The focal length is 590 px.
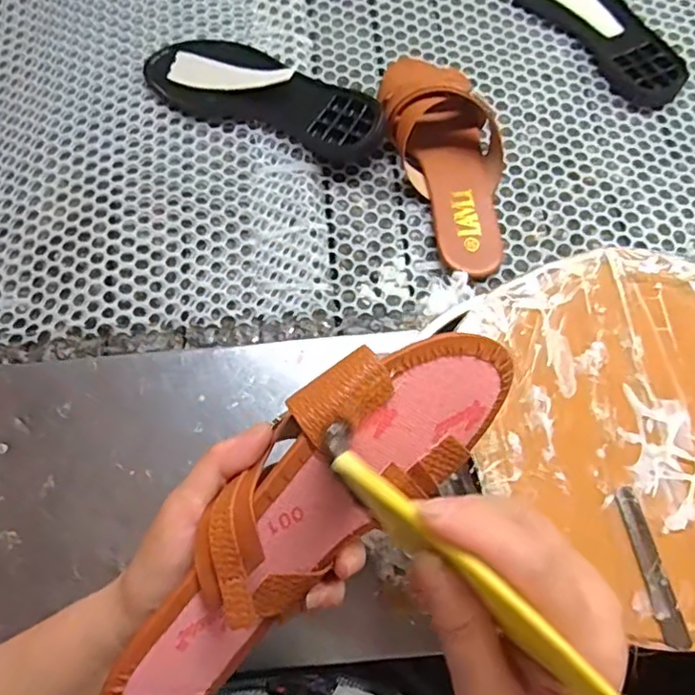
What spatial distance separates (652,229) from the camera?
52.6 centimetres

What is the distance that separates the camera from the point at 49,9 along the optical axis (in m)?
0.64

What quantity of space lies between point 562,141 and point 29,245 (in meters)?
0.51

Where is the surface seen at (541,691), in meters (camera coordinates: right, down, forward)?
(0.069, 0.122, 0.211)

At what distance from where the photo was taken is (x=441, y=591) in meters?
0.22

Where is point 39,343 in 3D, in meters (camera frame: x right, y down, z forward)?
(-0.262, -0.004, 0.506)

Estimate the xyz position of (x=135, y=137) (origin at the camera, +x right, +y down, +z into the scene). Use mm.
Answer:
(-206, -203, 575)

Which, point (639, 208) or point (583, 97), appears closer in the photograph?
point (639, 208)

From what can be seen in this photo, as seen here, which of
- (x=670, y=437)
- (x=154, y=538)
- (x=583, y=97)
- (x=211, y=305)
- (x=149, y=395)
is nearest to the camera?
(x=154, y=538)

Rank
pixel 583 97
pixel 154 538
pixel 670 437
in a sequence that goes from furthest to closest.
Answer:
1. pixel 583 97
2. pixel 670 437
3. pixel 154 538

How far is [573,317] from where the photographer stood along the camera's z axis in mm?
403

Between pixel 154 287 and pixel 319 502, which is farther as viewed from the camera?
pixel 154 287

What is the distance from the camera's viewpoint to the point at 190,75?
590 mm

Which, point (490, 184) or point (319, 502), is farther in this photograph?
point (490, 184)

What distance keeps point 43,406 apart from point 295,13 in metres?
0.47

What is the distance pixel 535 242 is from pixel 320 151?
0.709 ft

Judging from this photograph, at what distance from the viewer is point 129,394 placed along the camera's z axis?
46.4 cm

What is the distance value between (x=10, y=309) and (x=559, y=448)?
0.46m

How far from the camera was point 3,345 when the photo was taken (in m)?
0.51

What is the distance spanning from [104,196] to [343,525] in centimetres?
41.4

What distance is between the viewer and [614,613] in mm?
216

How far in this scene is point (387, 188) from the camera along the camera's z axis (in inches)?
21.96

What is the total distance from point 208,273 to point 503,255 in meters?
0.26
